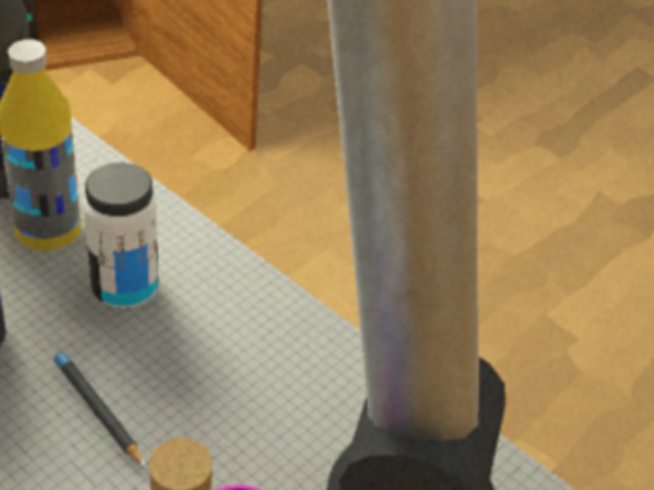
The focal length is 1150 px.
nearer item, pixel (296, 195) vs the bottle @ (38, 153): the bottle @ (38, 153)
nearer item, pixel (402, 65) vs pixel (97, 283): pixel (402, 65)
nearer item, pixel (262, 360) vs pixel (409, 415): pixel (409, 415)
